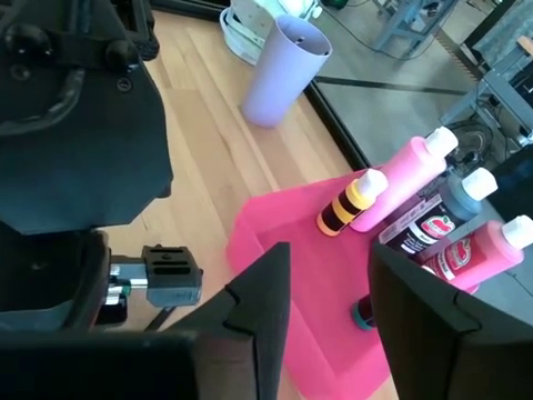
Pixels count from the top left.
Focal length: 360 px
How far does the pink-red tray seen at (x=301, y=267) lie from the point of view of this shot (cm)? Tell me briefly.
Somewhere near 39.4cm.

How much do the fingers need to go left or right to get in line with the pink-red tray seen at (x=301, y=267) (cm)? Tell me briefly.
About 0.9cm left.

